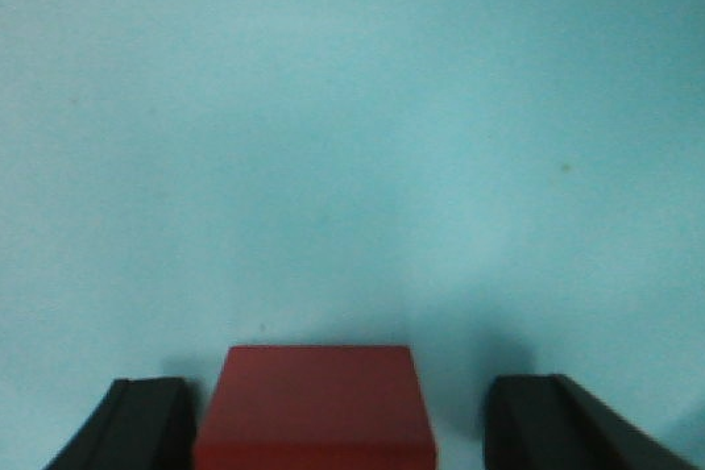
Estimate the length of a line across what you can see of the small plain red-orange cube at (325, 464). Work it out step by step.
Actual size ≈ 3.5 cm
Edge pixels: (195, 464), (436, 464)
Apparent size = 436 - 195 = 241 px
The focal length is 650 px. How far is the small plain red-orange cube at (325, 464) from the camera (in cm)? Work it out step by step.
Depth = focal length * actual size / apparent size = 650 * 3.5 / 241 = 9.4 cm
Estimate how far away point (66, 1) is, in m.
0.115
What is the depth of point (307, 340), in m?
0.133
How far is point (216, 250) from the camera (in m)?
0.127
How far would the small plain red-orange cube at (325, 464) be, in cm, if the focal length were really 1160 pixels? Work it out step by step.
Depth = focal length * actual size / apparent size = 1160 * 3.5 / 241 = 16.8 cm
